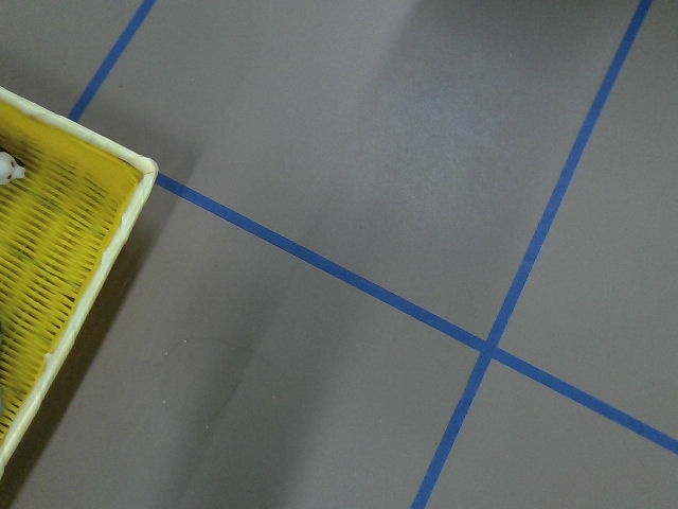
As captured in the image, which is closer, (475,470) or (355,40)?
(475,470)

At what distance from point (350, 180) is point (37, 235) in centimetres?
25.9

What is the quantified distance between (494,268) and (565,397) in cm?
11.8

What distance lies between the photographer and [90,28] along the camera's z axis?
1.425ft

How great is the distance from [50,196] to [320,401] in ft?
0.90

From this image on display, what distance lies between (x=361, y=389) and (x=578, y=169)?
269 millimetres

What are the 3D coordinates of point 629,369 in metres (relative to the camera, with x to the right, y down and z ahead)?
(0.240, 0.096, 0.403)

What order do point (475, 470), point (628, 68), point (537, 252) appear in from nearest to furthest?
point (475, 470), point (537, 252), point (628, 68)

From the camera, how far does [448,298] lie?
1.336ft

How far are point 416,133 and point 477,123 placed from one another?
55mm

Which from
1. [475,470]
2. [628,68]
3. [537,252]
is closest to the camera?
[475,470]

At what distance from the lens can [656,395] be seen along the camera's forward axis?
0.40 metres

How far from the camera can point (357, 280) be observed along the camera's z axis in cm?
40.8

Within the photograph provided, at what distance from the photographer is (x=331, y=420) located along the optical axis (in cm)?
39.0

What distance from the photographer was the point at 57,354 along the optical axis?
32.1 cm

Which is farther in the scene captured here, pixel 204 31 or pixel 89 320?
pixel 204 31

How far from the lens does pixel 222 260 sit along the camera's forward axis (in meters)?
0.41

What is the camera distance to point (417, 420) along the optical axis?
391mm

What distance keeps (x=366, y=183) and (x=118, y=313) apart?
0.755ft

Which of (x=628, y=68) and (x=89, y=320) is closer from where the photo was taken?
(x=89, y=320)

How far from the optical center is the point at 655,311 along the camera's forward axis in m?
0.41

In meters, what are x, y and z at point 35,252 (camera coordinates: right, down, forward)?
(-0.243, 0.000, 0.390)

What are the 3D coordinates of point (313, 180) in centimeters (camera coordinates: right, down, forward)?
(-2.3, -6.2, 41.9)
